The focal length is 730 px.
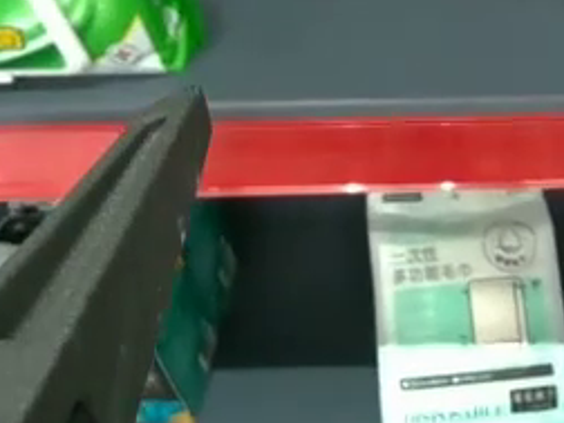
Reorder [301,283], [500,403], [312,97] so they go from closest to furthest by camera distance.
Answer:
[312,97], [500,403], [301,283]

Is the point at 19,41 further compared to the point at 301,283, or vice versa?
the point at 301,283

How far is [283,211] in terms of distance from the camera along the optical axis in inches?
33.22

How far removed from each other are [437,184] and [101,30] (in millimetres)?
183

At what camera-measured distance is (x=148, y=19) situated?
38.1cm

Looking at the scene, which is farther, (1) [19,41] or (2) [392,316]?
(2) [392,316]

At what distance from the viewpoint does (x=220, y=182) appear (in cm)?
39.2

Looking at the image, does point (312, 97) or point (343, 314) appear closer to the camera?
point (312, 97)

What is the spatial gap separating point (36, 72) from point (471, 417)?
44.0 centimetres

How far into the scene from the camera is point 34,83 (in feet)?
1.37

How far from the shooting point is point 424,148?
1.198 ft

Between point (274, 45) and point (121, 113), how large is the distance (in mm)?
89

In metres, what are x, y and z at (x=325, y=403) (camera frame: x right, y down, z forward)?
(0.044, 0.175, 0.690)

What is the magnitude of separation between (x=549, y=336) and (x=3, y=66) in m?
0.48

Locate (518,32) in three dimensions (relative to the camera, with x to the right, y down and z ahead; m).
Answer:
(0.135, -0.102, 0.396)

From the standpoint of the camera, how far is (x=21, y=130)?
1.304 ft

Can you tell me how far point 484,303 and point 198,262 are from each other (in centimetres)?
25.8

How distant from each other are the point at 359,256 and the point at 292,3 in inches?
15.55

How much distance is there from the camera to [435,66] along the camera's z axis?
38.3 centimetres

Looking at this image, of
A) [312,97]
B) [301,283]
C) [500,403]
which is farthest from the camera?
[301,283]

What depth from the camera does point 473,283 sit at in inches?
25.56

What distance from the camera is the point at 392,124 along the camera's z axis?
0.36 m

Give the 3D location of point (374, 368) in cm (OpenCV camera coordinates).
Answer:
(9.1, 14.9, 70.6)
